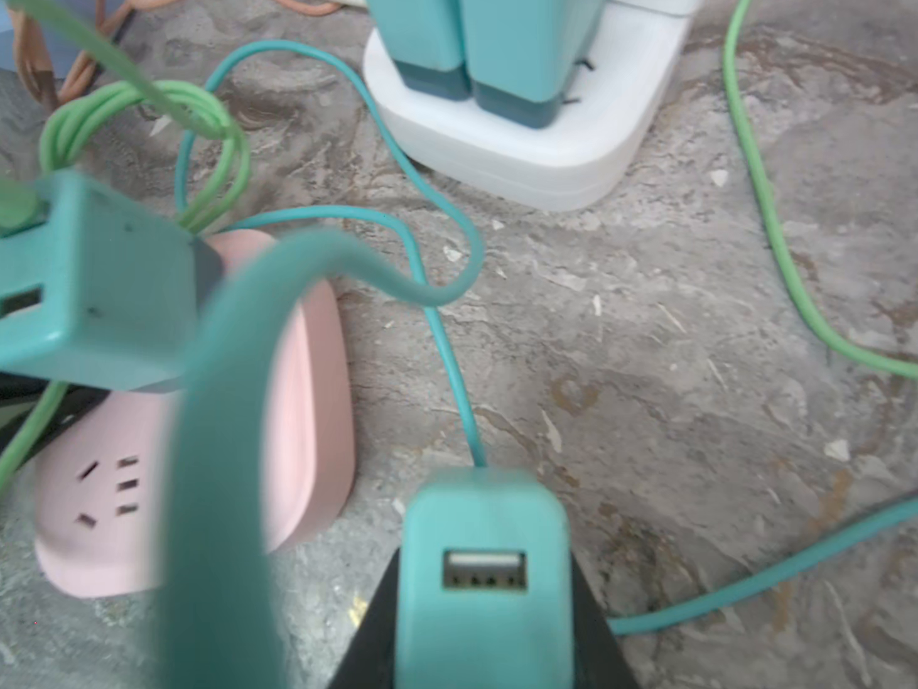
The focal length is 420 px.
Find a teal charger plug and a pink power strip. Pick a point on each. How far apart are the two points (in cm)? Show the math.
Teal charger plug: at (486, 643), depth ≈ 5.9 cm
Pink power strip: at (101, 470), depth ≈ 13.1 cm
Gap across the image ≈ 11.6 cm
Depth gap = 13.1 − 5.9 = 7.2 cm
Distance = √(gap across the image² + depth gap²) = √(11.6² + 7.2²) = 13.7 cm
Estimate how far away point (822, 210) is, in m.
0.135
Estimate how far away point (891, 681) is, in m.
0.107
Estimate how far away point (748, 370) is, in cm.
12.9
